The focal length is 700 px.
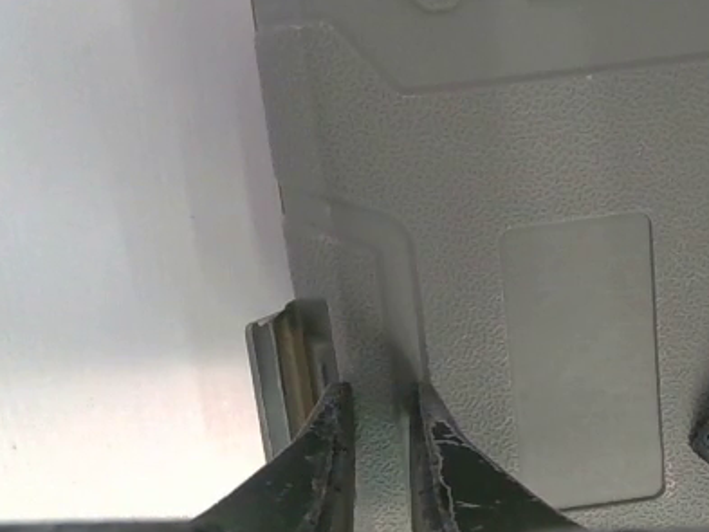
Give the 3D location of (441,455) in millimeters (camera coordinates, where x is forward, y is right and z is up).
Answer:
(101, 13, -28)

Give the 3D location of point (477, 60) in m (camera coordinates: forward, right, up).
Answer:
(0.131, 0.023, 0.038)

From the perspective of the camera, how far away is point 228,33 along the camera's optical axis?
0.580 ft

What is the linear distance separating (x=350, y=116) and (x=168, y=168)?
0.222 feet

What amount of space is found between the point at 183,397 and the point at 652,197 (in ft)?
0.423

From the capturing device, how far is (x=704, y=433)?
139mm

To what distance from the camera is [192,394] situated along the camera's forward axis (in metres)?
0.191

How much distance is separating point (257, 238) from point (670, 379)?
10.5cm

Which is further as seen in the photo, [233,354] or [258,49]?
[233,354]

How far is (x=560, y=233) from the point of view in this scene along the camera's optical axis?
137 mm

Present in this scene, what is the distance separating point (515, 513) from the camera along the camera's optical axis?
79 millimetres

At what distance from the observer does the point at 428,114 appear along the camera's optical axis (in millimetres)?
133

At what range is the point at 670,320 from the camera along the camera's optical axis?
0.456 ft

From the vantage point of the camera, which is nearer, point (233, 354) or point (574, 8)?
point (574, 8)

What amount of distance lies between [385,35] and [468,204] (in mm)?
35

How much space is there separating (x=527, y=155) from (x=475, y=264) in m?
0.023

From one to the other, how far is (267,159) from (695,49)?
101mm

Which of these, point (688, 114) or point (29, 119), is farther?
point (29, 119)

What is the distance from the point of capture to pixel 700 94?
13.2 cm

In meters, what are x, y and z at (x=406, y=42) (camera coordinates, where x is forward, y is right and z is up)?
(0.131, 0.010, 0.041)

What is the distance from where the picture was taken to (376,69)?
13.2 cm
